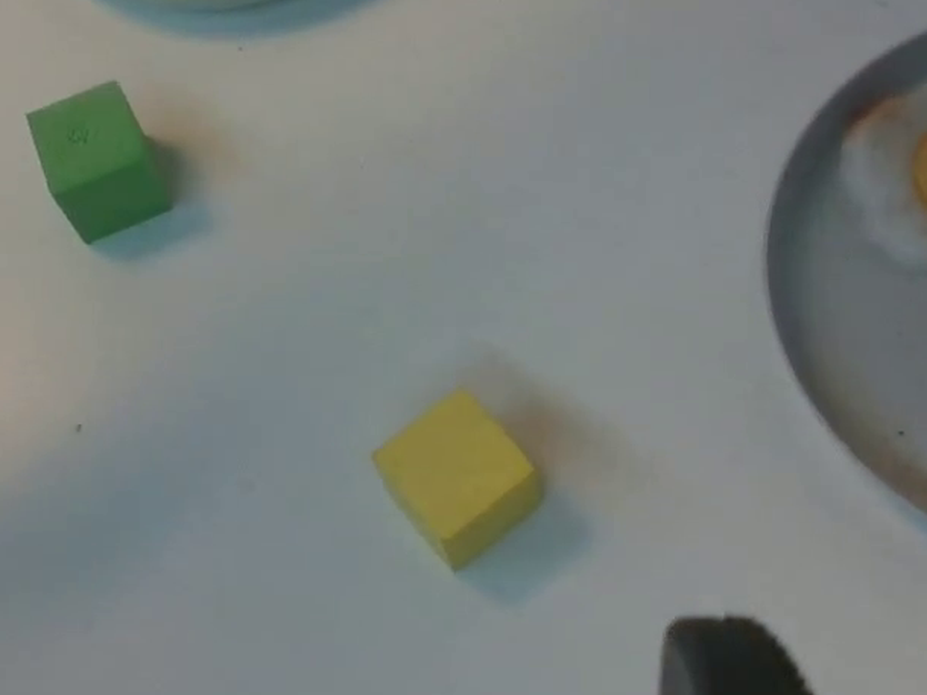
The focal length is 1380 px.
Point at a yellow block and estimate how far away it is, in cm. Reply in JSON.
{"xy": [464, 482], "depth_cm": 39.5}
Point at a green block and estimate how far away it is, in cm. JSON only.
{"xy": [93, 148], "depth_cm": 45.5}
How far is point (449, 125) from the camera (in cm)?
48.3
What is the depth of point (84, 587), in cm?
44.2
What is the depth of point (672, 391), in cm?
43.2
